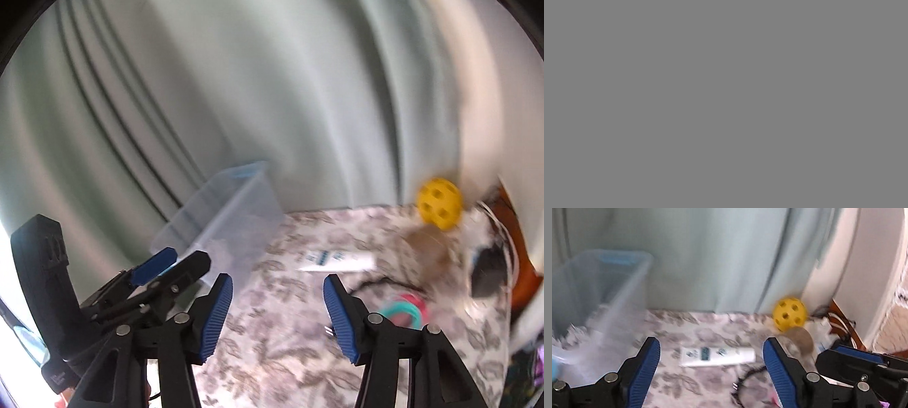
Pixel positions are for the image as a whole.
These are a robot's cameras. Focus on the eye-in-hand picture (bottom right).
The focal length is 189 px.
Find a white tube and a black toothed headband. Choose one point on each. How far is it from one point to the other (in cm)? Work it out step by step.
White tube: pixel (717, 356), depth ~ 35.2 cm
Black toothed headband: pixel (753, 399), depth ~ 28.9 cm
Offset in the image plane ~ 9.1 cm
Depth offset = 35.2 - 28.9 = 6.3 cm
Straight-line distance = sqrt(offset in the image plane**2 + depth offset**2) = sqrt(9.1**2 + 6.3**2) = 11.1 cm
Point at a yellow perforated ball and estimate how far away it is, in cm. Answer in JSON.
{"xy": [790, 315], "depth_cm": 41.1}
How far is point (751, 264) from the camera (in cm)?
38.2
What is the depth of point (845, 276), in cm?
39.2
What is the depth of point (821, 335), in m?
0.371
